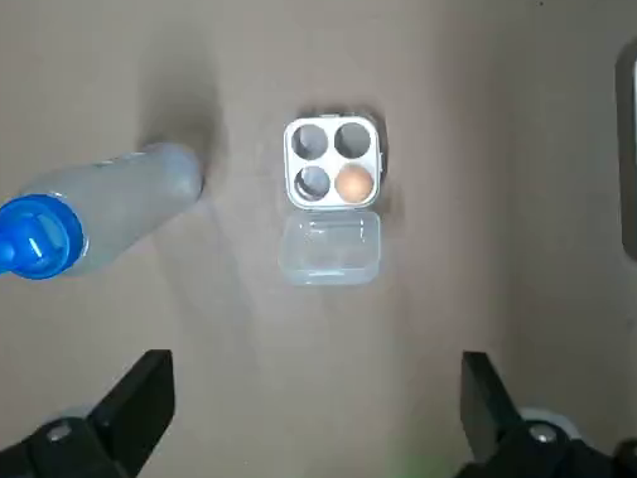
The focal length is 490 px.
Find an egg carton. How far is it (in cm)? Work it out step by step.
Pixel: (323, 143)
Endpoints: (285, 162), (381, 162)
Apparent size = 381 − 285 = 96 px
Actual size ≈ 10.7 cm
Depth = focal length × actual size ÷ apparent size = 490 × 10.7 ÷ 96 = 54.6 cm
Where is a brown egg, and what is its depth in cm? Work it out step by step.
Pixel: (353, 180)
Endpoints: (338, 173), (368, 194)
Apparent size = √((368 − 338)² + (194 − 173)²) = 37 px
Actual size ≈ 4.0 cm
Depth = focal length × actual size ÷ apparent size = 490 × 4.0 ÷ 37 = 53.0 cm
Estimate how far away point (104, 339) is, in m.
0.639
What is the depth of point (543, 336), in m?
0.605
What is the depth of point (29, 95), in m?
0.574
